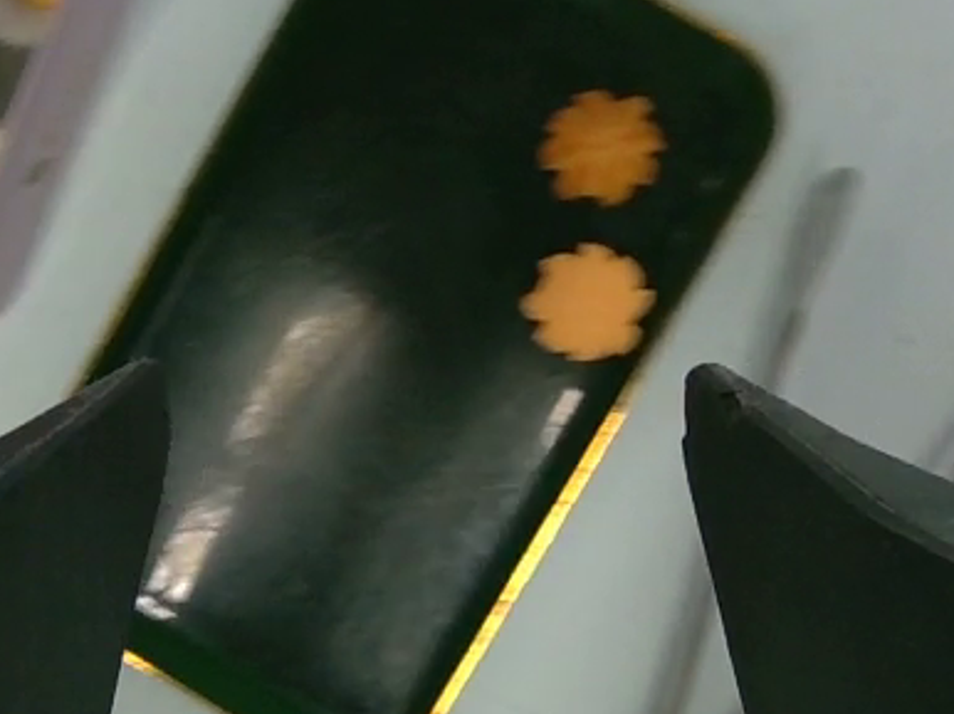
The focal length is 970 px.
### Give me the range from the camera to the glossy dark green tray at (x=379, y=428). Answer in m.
Close to 0.377 m.

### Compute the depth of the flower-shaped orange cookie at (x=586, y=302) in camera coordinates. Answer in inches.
Somewhere near 14.0 in.

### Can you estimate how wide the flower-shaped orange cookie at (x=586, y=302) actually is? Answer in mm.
About 39 mm.

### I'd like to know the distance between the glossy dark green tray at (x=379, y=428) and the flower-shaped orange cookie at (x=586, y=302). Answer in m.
That's roughly 0.094 m.

